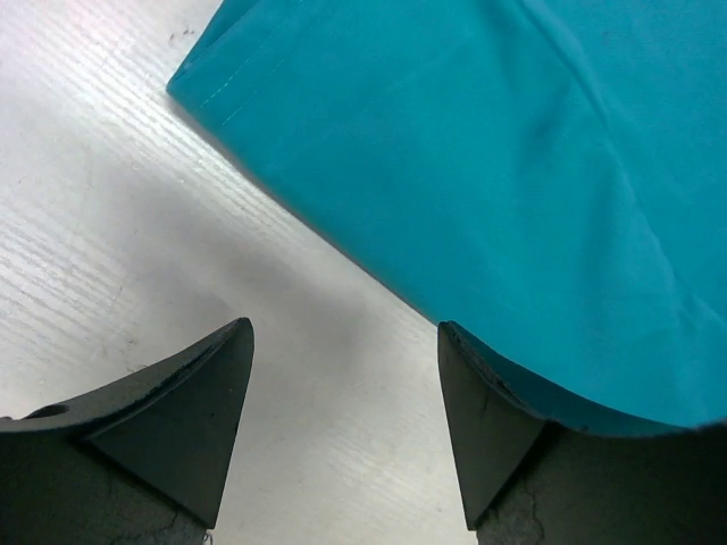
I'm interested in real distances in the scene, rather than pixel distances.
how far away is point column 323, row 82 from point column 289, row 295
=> 84 mm.
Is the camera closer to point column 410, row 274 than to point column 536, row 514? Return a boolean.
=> False
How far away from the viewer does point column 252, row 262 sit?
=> 176 mm.
